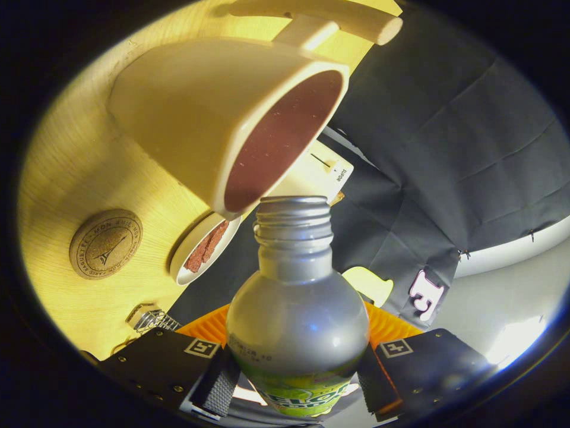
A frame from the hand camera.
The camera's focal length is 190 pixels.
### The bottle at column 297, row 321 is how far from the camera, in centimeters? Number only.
6.2

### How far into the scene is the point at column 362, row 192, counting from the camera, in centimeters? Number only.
88.2

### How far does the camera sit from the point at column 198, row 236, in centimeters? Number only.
28.3

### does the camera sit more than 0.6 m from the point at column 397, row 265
yes

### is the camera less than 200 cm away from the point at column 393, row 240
yes

